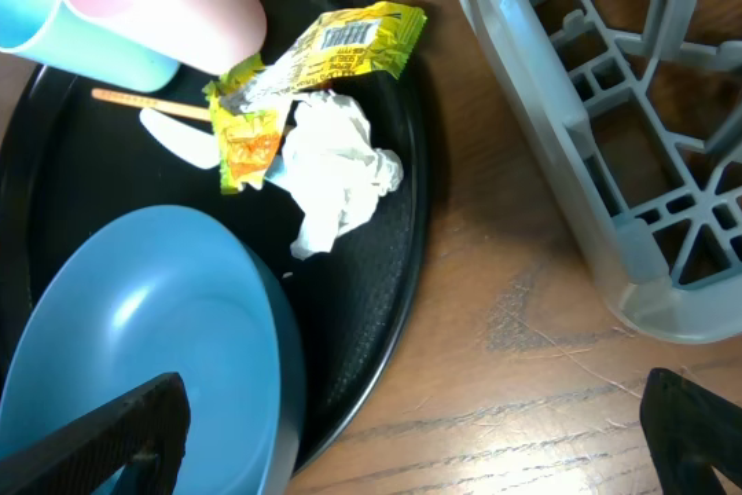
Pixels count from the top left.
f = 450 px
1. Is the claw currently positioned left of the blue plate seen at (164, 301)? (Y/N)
N
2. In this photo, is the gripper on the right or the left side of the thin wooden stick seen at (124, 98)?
Right
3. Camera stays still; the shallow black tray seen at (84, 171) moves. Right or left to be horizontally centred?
Right
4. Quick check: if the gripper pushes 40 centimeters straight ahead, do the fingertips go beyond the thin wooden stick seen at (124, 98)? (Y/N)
Y
